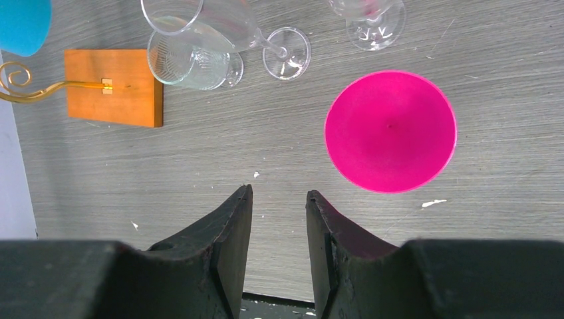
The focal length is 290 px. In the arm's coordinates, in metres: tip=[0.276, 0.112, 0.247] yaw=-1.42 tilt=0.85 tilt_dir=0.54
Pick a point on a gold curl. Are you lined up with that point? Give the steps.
Gold curl: at (16, 96)
Where the gripper would land if lowered straight down: (354, 155)
Error right in the picture ≈ -0.407 m
Error up in the picture ≈ 0.071 m
Picture right, in the arm's axes = (cos(yaw), sin(yaw)) = (cos(-1.42), sin(-1.42)) = (0.150, -0.989)
Picture up, in the arm's axes = (-sin(yaw), cos(yaw)) = (0.989, 0.150)
Move = error right × picture right + error up × picture up = -0.407 × (0.150, -0.989) + 0.071 × (0.989, 0.150) = (0.009, 0.413) m
New position = tip + move = (0.276, 0.112) + (0.009, 0.413) = (0.285, 0.525) m
Length of the move = √(0.009² + 0.413²) = 0.413 m
Lined up (within 0.02 m)? 0.413 ≥ 0.02, so no
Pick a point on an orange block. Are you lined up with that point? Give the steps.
Orange block: at (130, 106)
Where the gripper would land if lowered straight down: (354, 155)
Error right in the picture ≈ -0.359 m
Error up in the picture ≈ 0.067 m
Picture right, in the arm's axes = (cos(yaw), sin(yaw)) = (cos(-1.42), sin(-1.42)) = (0.150, -0.989)
Picture up, in the arm's axes = (-sin(yaw), cos(yaw)) = (0.989, 0.150)
Move = error right × picture right + error up × picture up = -0.359 × (0.150, -0.989) + 0.067 × (0.989, 0.150) = (0.012, 0.365) m
New position = tip + move = (0.276, 0.112) + (0.012, 0.365) = (0.288, 0.477) m
Length of the move = √(0.012² + 0.365²) = 0.365 m
Lined up (within 0.02 m)? 0.365 ≥ 0.02, so no
